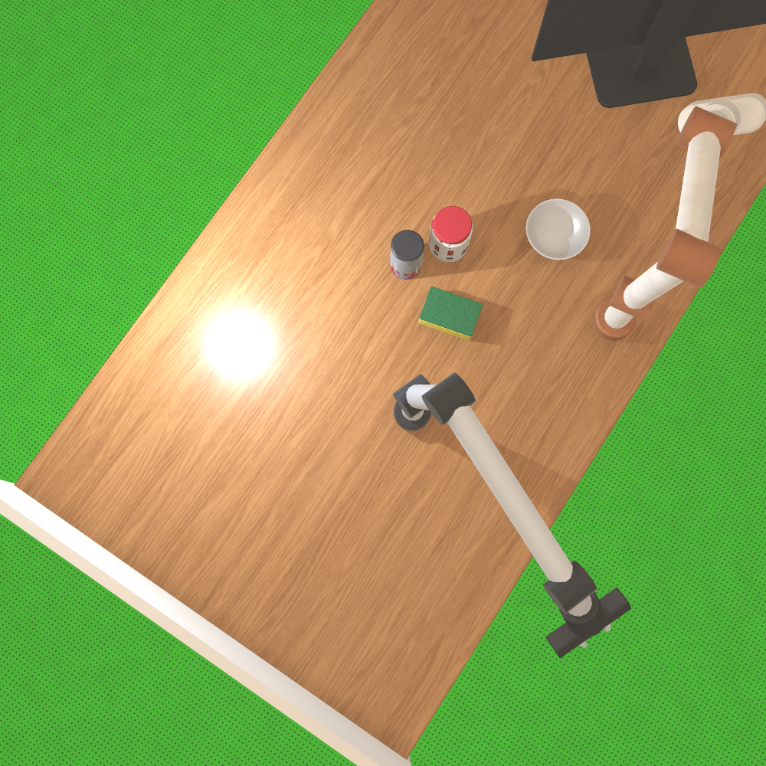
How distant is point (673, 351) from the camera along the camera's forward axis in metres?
2.95

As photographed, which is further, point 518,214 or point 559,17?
point 518,214

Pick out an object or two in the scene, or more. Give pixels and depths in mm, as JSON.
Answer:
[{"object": "sponge", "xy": [450, 313], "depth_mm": 1956}, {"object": "monitor", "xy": [634, 27], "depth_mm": 1934}]

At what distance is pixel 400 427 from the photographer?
1948 mm

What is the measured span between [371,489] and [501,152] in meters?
0.77

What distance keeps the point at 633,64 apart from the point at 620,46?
0.280ft

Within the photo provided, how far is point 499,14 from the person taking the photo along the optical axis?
7.004ft

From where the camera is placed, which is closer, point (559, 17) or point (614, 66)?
point (559, 17)

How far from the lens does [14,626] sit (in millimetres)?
2782

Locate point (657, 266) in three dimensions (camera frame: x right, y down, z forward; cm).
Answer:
(40.3, -17.1, 141.8)

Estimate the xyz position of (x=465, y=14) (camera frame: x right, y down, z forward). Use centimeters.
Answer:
(18.2, -81.5, 213.5)

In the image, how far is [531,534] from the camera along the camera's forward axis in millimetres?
1493

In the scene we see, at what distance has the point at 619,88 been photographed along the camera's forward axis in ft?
6.85

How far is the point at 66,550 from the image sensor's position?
1651mm

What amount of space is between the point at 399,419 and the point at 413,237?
0.36m

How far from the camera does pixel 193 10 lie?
318.0 centimetres

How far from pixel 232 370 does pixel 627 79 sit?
1.06 metres

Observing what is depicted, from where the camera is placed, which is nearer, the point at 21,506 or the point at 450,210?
the point at 21,506
